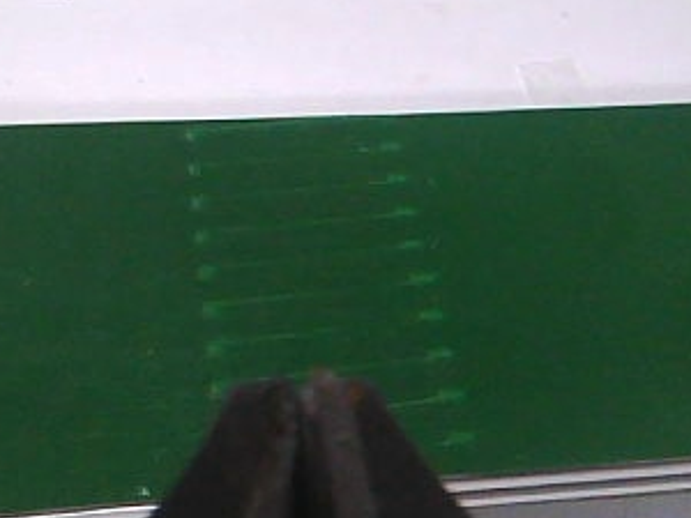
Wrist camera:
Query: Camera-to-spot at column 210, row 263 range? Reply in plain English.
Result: In camera coordinates, the spot at column 210, row 263 has a depth of 379 millimetres.
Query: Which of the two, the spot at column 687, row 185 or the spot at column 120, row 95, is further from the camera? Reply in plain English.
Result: Between the spot at column 120, row 95 and the spot at column 687, row 185, the one that lies farther from the camera is the spot at column 120, row 95.
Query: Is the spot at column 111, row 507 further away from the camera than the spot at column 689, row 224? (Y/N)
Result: N
